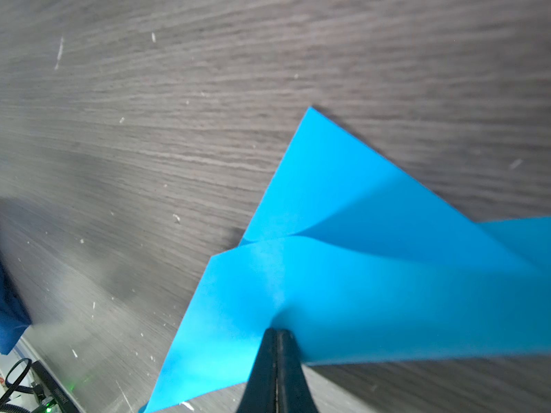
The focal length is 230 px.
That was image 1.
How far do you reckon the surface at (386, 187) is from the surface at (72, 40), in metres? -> 0.165
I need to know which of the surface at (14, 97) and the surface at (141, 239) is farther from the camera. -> surface at (14, 97)
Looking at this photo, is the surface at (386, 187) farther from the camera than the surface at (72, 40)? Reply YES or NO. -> NO
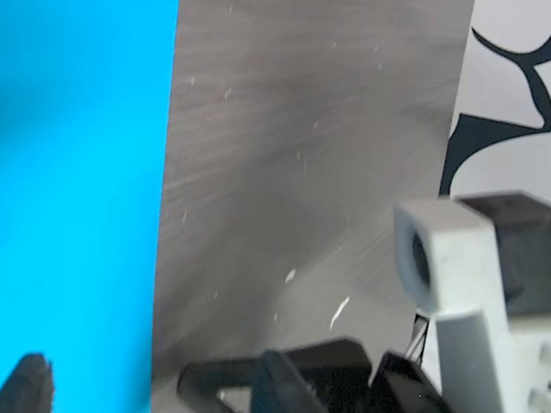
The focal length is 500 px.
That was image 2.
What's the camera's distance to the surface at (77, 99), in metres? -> 0.129
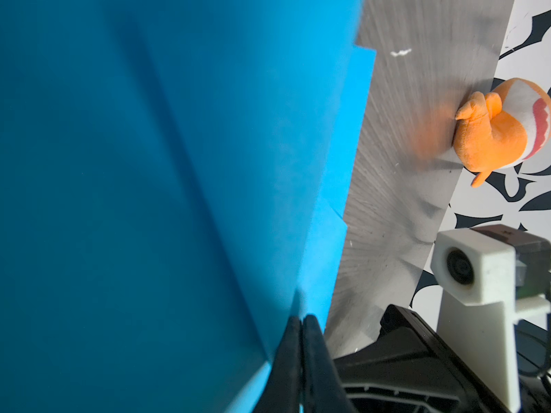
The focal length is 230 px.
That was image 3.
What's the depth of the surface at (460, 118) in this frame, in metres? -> 0.243
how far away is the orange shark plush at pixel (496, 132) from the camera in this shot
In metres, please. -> 0.262
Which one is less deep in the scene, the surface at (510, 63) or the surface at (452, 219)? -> surface at (510, 63)
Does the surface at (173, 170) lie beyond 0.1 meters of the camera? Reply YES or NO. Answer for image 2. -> YES
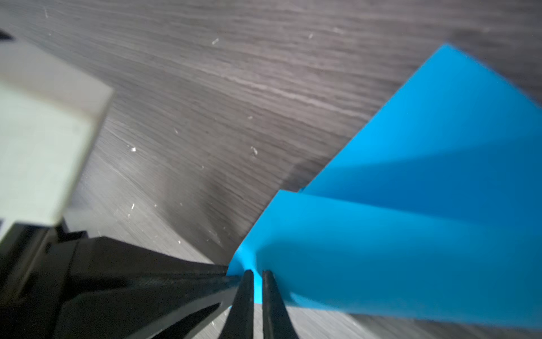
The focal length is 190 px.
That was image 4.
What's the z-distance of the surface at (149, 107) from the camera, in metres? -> 0.133
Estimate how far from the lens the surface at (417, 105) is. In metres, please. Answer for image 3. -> 0.129
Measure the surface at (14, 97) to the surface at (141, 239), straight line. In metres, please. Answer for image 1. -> 0.157
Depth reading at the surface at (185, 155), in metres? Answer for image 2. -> 0.184
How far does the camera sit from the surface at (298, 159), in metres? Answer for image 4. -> 0.084
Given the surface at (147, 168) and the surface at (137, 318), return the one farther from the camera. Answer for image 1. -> surface at (137, 318)
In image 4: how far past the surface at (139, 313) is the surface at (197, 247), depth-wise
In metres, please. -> 0.068
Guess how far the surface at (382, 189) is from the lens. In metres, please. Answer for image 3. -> 0.133
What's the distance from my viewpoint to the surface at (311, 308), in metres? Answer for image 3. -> 0.106
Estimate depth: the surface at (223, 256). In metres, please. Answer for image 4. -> 0.126
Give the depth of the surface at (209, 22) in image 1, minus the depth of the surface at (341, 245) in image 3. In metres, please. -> -0.029
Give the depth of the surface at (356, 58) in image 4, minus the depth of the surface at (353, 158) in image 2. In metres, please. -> -0.291
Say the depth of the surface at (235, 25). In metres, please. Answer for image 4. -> 0.085
